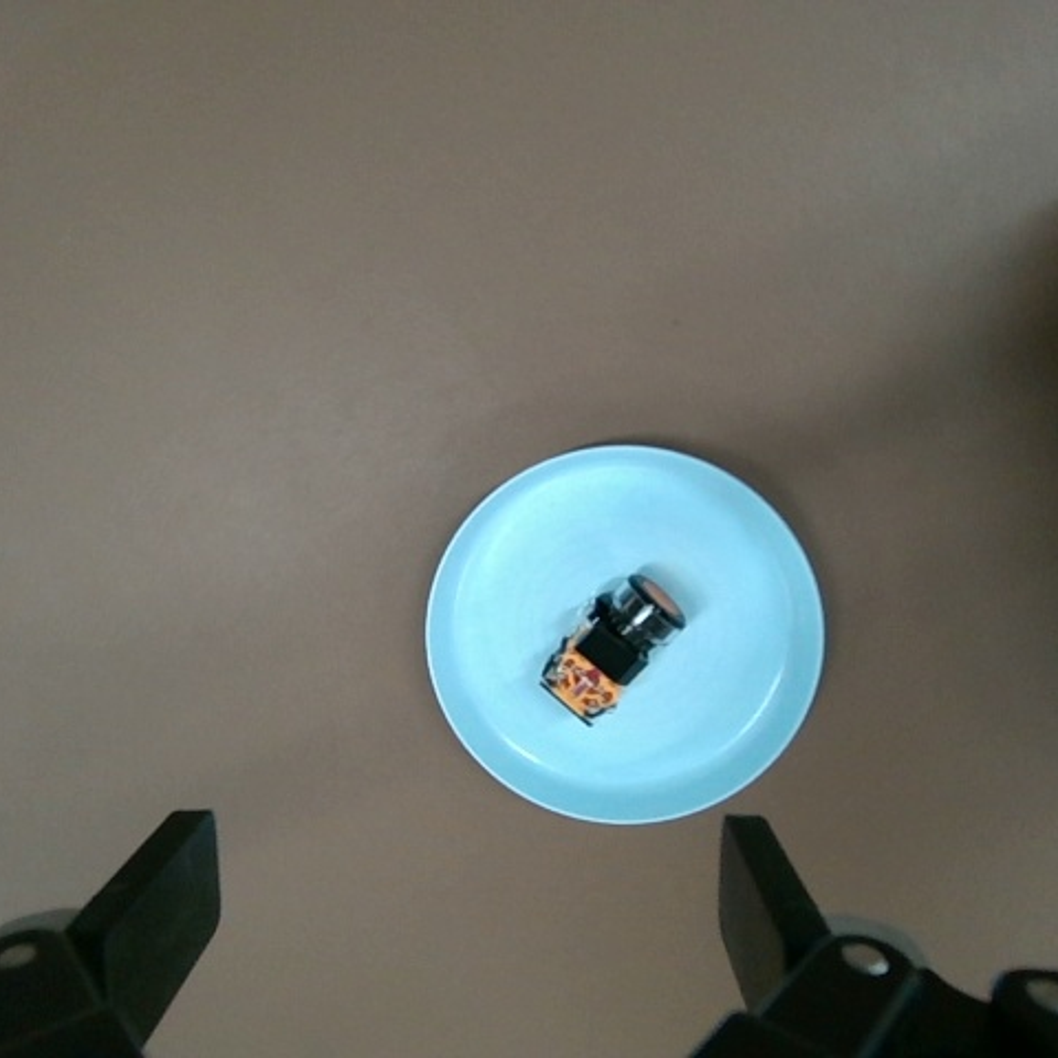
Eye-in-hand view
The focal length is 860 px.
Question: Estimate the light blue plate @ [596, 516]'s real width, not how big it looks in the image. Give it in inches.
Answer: 7.3

